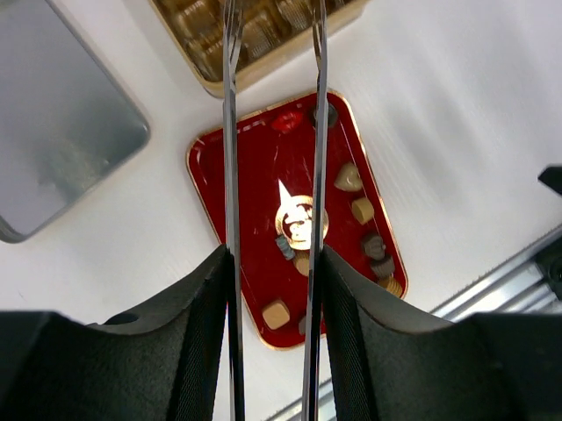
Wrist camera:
forward distance from the gripper tips along the gripper's pointing direction to the gold tin at (277,32) (millimeters) = 259
jaw tips to the red tray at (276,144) forward along the gripper's axis (millimeters) = 196
